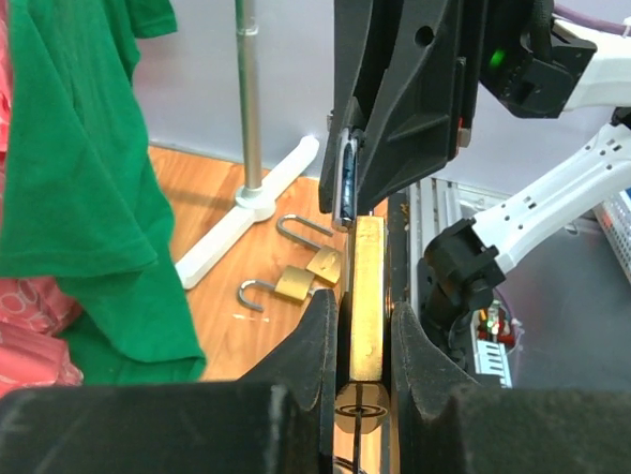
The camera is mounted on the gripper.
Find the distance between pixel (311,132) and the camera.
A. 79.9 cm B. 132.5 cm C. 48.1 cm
A
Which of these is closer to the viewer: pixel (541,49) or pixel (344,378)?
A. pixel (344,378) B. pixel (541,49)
A
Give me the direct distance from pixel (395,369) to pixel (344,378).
1.1 cm
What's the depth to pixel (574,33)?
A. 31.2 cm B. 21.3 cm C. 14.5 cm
A
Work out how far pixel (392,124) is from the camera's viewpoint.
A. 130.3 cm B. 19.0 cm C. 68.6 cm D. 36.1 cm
B
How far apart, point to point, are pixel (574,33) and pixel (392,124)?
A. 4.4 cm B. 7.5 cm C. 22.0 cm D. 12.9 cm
C
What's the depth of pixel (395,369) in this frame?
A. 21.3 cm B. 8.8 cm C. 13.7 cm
B
